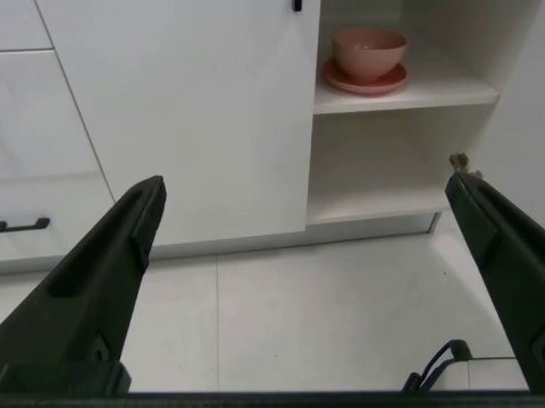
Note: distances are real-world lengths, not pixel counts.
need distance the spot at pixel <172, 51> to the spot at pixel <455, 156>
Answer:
0.643 m.
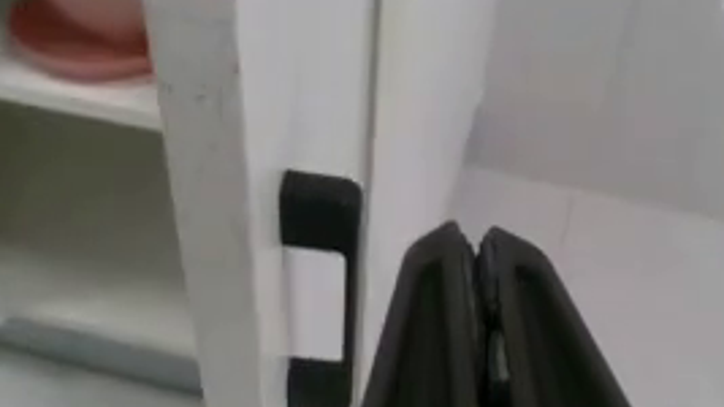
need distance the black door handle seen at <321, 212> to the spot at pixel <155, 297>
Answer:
0.735 m.
